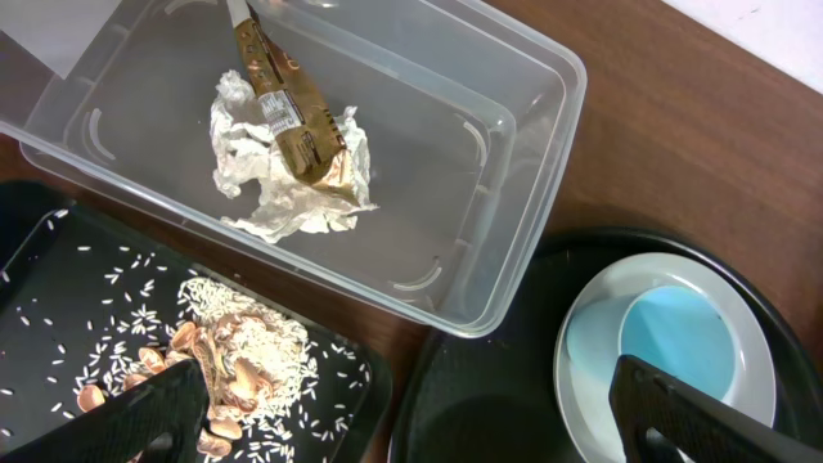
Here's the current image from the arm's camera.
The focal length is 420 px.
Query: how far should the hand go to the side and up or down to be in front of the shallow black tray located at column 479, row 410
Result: 49 mm right, then 182 mm down
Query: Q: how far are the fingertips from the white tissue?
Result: approximately 189 mm
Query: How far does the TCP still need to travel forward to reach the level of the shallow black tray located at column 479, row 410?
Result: approximately 148 mm
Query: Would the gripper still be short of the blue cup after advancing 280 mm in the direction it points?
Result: no
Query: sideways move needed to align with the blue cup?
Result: 173 mm right
